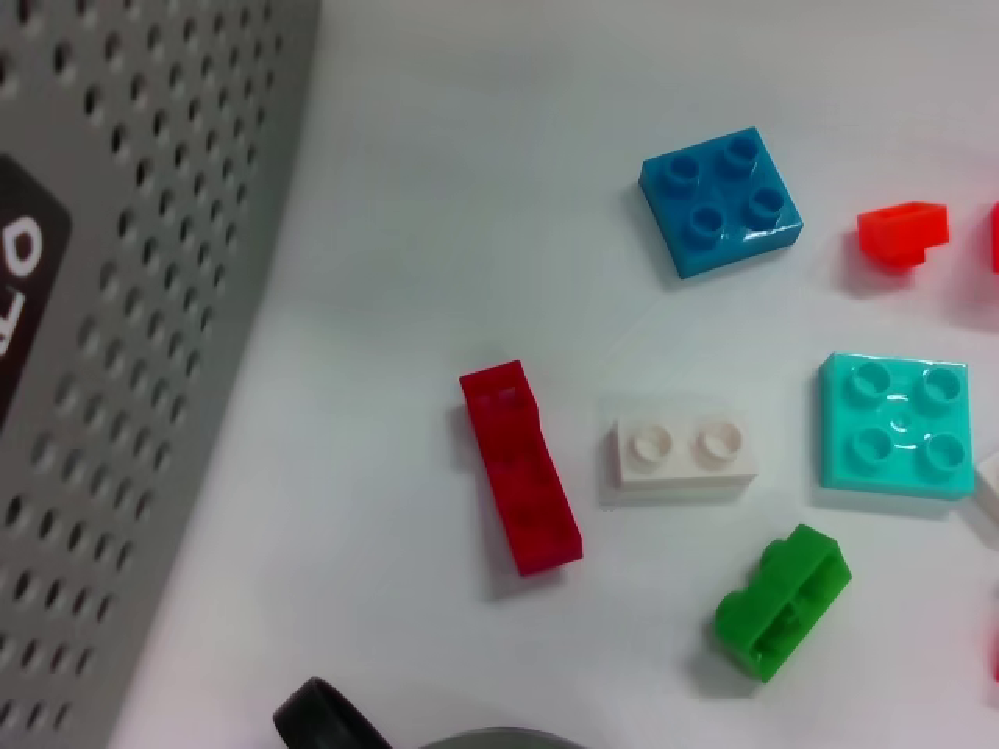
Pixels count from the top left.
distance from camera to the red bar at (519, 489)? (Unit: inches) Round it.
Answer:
9 in
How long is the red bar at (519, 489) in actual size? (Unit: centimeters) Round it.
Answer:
5 cm
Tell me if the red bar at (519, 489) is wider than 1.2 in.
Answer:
no
